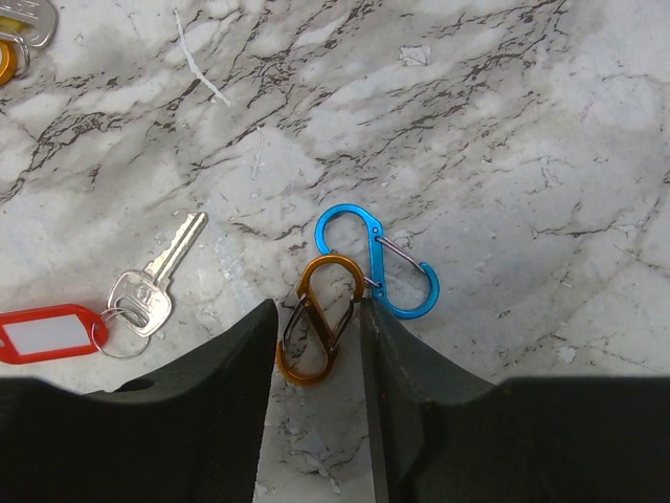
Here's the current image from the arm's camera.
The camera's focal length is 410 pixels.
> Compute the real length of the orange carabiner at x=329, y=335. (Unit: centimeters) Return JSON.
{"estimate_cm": 5.1}
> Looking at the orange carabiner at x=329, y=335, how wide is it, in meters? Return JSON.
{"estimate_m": 0.020}
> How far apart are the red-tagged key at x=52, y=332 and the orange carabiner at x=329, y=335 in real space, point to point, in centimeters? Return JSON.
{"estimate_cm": 10.5}
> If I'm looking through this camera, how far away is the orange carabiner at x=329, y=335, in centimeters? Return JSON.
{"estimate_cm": 15.3}
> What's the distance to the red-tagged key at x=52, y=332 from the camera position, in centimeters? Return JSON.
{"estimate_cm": 15.4}
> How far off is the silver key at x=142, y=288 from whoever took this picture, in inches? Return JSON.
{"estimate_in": 6.2}
